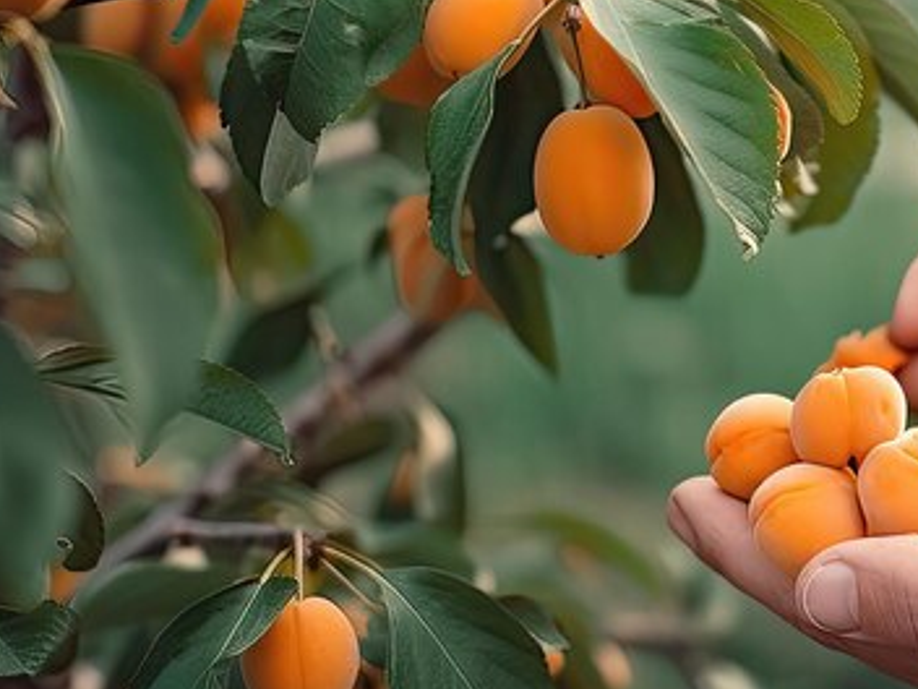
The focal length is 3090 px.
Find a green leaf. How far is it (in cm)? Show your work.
Pixel: (136, 230)
Opposite edges: (95, 53), (173, 413)
Size in pixels = sqrt((173 - 95)**2 + (413 - 53)**2) = 368 px
True size ~ 8.4 cm
Depth = focal length * true size / size in pixels = 3090 * 8.4 / 368 = 70.5 cm
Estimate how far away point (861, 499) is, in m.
0.950
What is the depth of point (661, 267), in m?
1.028
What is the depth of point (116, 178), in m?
0.715
